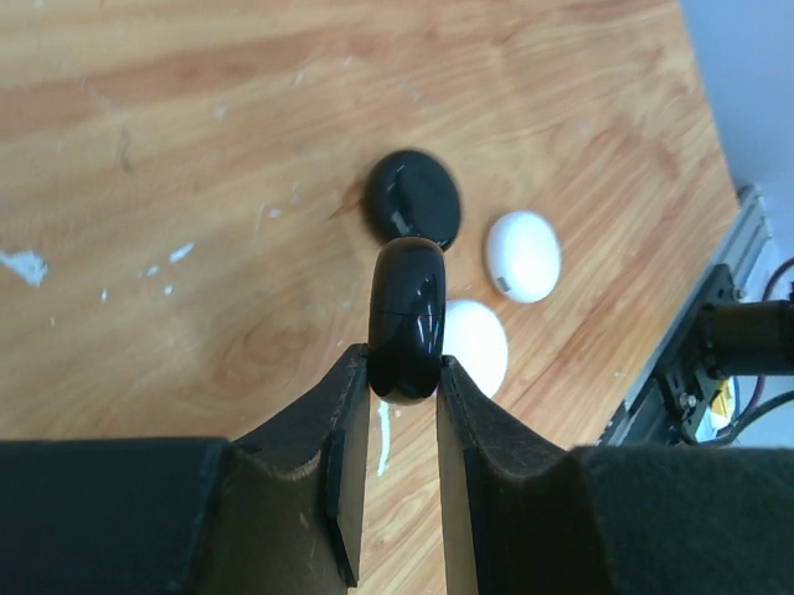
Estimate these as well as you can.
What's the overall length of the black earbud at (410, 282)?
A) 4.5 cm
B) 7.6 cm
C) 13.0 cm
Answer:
A
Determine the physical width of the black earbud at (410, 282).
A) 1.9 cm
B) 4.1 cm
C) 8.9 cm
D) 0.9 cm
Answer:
A
